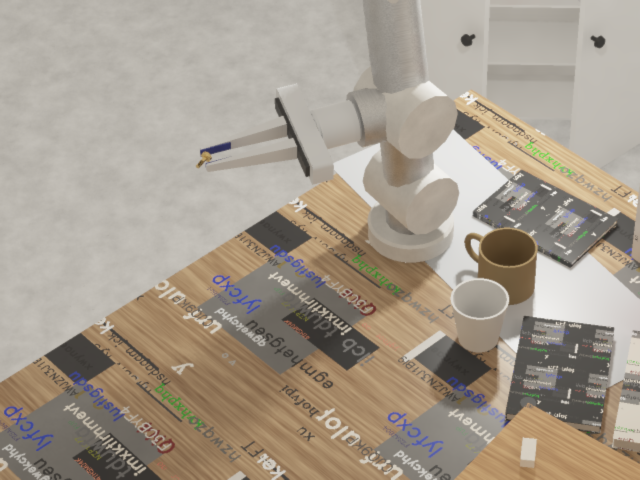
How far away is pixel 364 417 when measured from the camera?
8.245ft

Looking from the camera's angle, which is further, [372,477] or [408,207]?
[408,207]

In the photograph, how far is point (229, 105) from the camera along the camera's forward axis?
14.381 ft

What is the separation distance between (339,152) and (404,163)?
1622mm

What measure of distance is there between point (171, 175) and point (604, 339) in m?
1.804

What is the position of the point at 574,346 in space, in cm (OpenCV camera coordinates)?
(35.8, 15.0, 257.6)

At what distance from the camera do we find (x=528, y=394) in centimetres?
251.3

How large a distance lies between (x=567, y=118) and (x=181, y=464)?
2.075 meters

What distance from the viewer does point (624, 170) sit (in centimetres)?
416.4

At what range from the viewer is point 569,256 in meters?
2.716

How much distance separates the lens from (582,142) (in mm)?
4058

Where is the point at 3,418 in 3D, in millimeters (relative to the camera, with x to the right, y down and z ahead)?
(-438, 247, 2534)

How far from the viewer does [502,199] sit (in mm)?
2814

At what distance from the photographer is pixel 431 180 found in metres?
2.647

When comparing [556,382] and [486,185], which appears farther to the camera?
[486,185]

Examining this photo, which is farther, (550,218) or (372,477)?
(550,218)

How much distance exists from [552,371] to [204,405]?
486 millimetres
